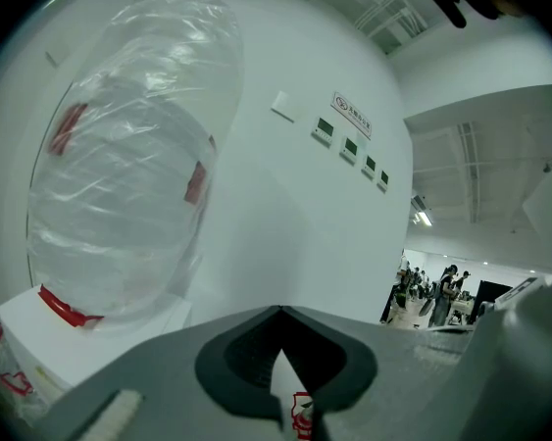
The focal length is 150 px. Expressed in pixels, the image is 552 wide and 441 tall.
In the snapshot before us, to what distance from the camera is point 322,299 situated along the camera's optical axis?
1.523 ft

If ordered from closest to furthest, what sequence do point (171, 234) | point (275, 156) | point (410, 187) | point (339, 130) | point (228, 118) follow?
point (171, 234) < point (228, 118) < point (275, 156) < point (339, 130) < point (410, 187)

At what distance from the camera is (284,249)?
41.1cm

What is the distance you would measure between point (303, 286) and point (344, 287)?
0.200 metres

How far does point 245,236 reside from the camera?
370 millimetres

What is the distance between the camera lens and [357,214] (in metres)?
0.522

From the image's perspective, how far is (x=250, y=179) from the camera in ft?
1.226

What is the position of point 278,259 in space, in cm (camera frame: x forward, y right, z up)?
(40.4, 0.8, -10.9)

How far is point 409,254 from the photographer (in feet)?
10.247

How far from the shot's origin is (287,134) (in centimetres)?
40.9

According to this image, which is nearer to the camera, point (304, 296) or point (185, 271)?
point (185, 271)

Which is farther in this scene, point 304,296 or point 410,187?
point 410,187

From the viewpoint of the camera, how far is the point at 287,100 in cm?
40.5

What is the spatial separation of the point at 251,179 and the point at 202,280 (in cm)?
28.3

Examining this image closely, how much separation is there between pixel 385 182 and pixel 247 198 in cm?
64.5

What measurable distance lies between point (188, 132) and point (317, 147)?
40.9 centimetres

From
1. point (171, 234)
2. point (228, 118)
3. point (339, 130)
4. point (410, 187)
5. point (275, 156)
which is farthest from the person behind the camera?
point (410, 187)

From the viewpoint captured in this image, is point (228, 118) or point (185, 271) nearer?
point (228, 118)

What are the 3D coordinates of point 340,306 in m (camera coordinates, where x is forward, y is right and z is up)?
(0.503, 0.258, -0.339)

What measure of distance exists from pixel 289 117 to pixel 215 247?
17.08 inches

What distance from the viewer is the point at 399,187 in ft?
2.164

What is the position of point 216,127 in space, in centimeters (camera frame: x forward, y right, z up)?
(18.8, -8.6, 13.4)

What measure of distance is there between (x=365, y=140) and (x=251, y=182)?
1.760 ft
